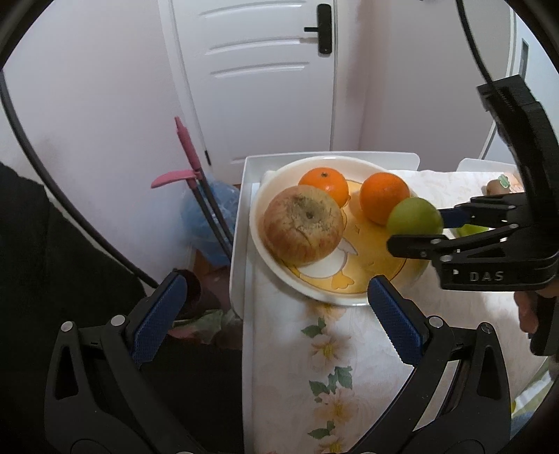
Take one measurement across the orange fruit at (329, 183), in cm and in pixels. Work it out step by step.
Real size ≈ 5.2 cm
Endpoints: (308, 172), (348, 194)
Size in pixels = sqrt((348 - 308)^2 + (194 - 172)^2) = 46 px
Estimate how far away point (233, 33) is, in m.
0.715
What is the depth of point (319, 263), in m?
0.205
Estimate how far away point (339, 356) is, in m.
0.147
